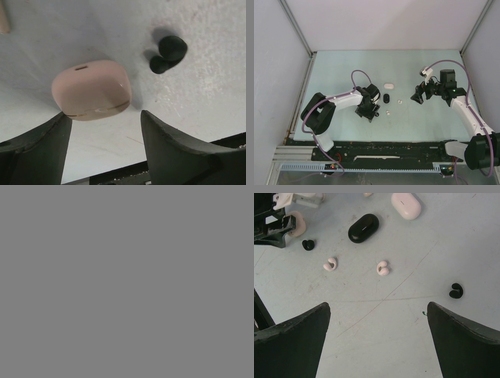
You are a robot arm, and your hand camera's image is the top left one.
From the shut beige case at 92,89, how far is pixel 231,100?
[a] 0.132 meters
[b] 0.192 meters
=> a
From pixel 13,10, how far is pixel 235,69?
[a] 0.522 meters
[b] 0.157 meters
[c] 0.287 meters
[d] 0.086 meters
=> b
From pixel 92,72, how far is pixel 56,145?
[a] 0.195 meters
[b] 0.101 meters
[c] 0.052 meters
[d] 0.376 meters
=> c
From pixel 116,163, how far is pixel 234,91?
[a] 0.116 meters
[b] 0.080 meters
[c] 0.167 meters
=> c
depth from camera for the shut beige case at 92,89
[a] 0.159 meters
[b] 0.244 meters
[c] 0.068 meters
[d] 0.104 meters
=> d
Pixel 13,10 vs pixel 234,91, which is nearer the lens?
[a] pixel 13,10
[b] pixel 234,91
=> a
